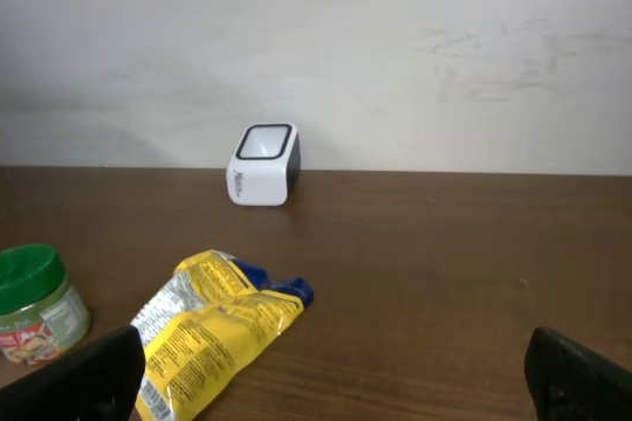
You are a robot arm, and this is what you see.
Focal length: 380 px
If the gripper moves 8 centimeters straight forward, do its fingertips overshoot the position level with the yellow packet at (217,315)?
no
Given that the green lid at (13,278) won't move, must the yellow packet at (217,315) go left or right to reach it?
left
